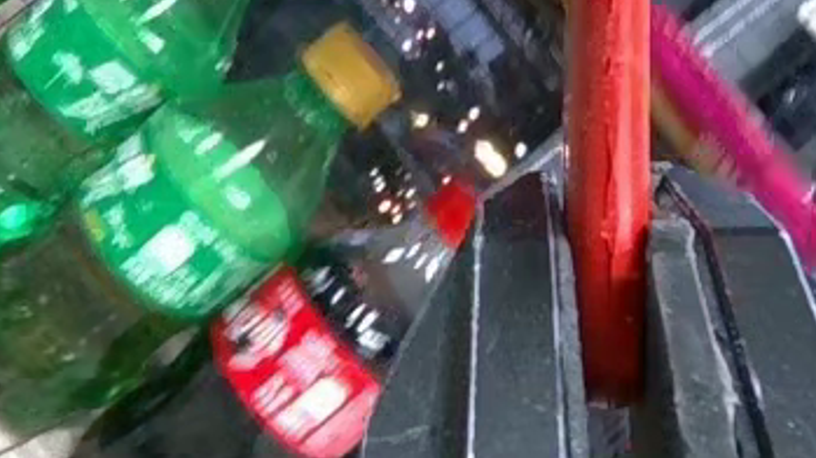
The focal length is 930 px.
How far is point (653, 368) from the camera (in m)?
0.07
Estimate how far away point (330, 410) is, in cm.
27.1
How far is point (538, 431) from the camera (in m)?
0.06
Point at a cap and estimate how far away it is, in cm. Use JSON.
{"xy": [337, 59], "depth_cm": 27.4}
